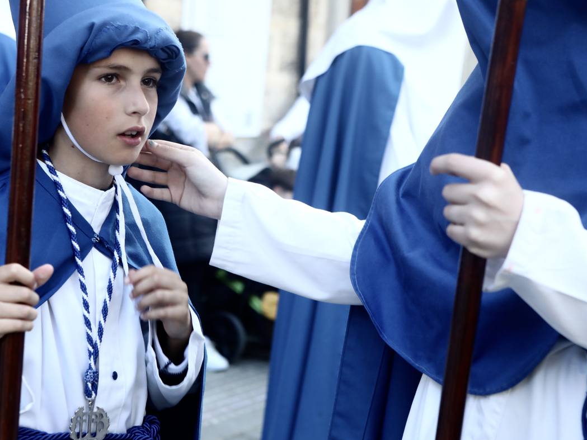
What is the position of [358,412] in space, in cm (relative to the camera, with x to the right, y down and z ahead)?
(15, 44, 204)

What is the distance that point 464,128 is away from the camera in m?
1.87

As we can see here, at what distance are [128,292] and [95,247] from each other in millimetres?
125

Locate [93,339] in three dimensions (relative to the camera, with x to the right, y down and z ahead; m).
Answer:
(-0.42, 0.25, 1.88)

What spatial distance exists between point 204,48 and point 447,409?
217 inches

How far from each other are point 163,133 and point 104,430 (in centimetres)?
404

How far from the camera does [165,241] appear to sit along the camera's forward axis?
222 centimetres

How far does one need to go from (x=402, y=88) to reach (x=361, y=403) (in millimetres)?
2023

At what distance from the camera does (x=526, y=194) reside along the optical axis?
1.46 m

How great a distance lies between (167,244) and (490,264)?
94 centimetres

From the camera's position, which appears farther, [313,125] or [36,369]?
[313,125]

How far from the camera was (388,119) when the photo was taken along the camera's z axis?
370cm

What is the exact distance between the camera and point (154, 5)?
22.5ft

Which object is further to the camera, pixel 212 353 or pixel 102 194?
pixel 212 353

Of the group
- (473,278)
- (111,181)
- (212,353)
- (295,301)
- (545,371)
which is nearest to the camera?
(473,278)

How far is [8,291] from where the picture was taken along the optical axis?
1.50 meters

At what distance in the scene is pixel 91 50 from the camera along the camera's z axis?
1874 millimetres

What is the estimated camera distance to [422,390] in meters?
1.89

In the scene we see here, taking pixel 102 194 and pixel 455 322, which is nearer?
pixel 455 322

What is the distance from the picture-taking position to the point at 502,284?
1498 millimetres

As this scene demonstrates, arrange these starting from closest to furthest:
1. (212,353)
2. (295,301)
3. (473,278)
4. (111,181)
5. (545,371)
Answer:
(473,278) → (545,371) → (111,181) → (295,301) → (212,353)

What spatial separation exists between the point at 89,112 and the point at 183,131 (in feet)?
13.1

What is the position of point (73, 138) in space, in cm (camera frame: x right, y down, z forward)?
(-48, -18, 195)
